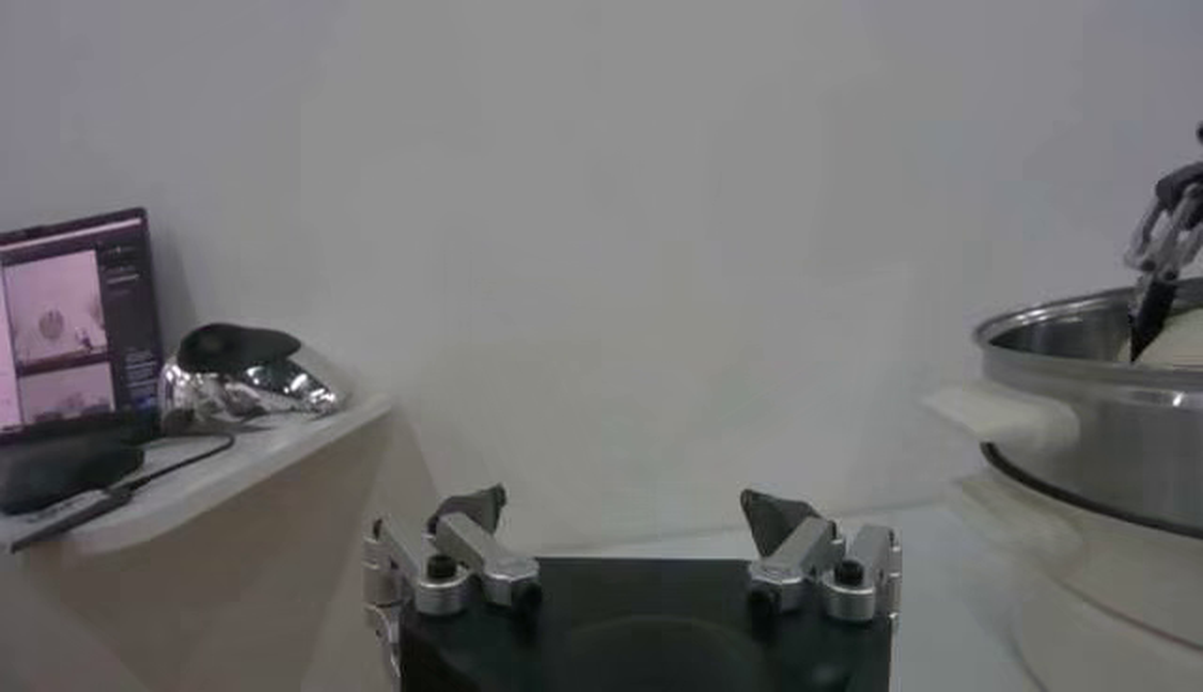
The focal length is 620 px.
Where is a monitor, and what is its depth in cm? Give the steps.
Position in the image: (81, 348)
Edge pixels: (61, 225), (84, 425)
Span in pixels = sqrt((84 - 61)^2 + (425 - 225)^2) = 201 px
Real span: about 25.5 cm
Distance = focal length * real span / span in pixels = 620 * 25.5 / 201 = 78.7 cm
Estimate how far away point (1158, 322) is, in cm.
40.0
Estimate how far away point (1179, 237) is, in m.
0.376
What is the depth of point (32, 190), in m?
0.801
